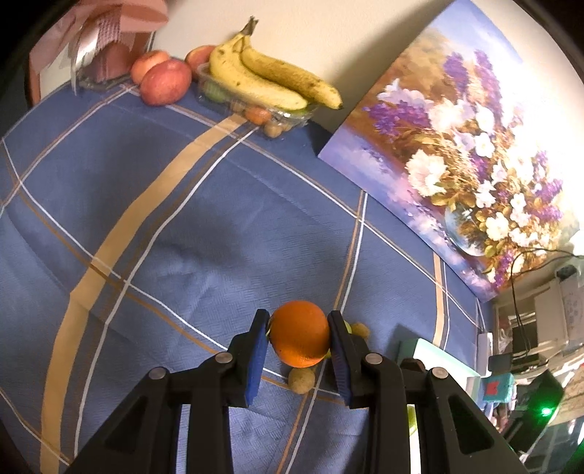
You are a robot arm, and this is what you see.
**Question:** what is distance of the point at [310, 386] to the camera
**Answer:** 175 mm

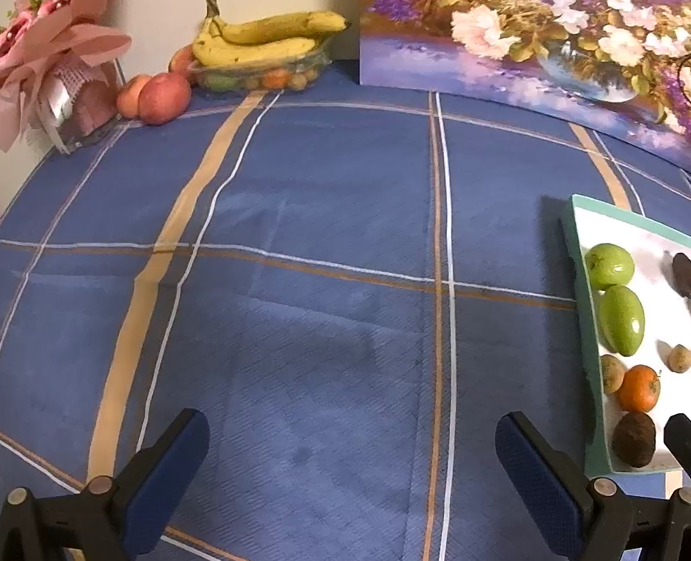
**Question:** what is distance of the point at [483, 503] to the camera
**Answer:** 161 mm

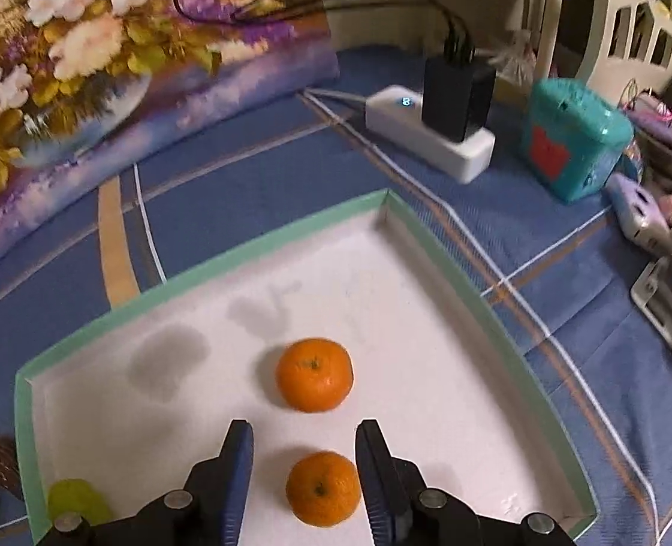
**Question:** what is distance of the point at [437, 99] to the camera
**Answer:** 253 mm

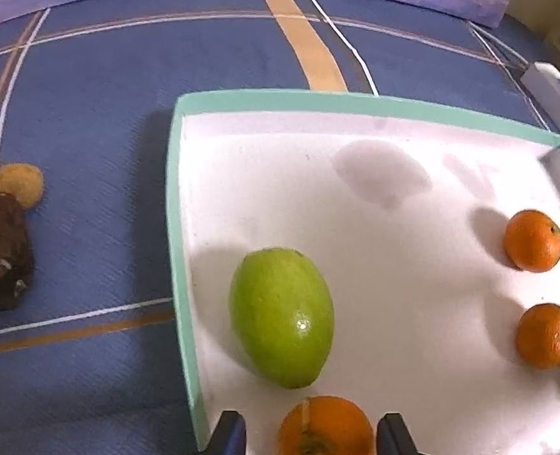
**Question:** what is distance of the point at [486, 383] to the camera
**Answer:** 166 mm

